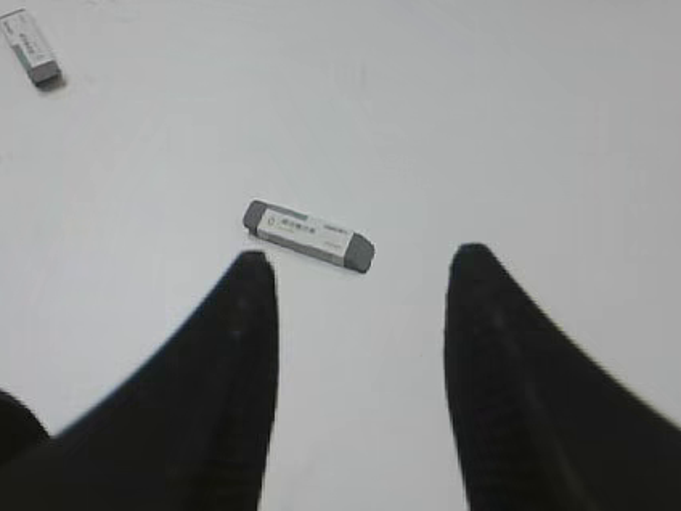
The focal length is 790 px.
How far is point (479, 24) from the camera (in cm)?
45.9
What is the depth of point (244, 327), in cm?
9.3
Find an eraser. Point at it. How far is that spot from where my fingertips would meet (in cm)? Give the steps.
Where the fingertips would meet: at (366, 312), depth ≈ 12.1 cm
Eraser: at (304, 233), depth ≈ 36.4 cm
Forward = object depth - fingertip depth = 36.4 - 12.1 = 24.3 cm
Right of the fingertips ≈ -3.1 cm
Down from the fingertips ≈ 1.5 cm
Distance = sqrt(forward^2 + right^2 + down^2) = sqrt(24.3^2 + (-3.1)^2 + 1.5^2) = 24.5 cm
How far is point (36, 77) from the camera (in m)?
0.409
